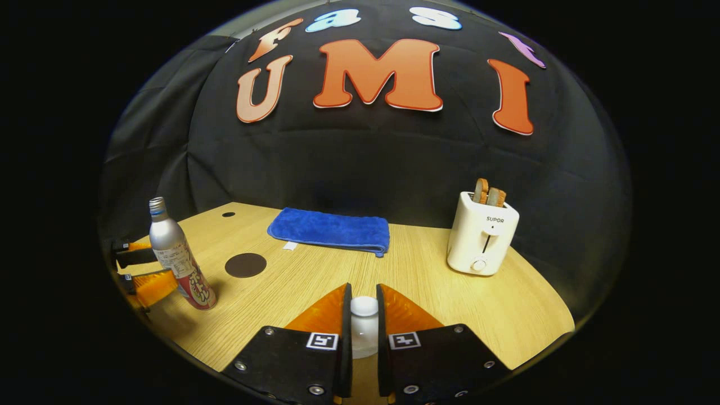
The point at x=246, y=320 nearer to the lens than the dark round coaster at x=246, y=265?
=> Yes.
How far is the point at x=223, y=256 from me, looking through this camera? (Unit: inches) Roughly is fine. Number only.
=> 12
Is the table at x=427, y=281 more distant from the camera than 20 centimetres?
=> Yes.
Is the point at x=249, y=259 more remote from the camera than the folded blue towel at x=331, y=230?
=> No.
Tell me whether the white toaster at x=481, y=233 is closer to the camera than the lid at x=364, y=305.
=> No.
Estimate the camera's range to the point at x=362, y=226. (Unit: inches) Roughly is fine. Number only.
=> 19
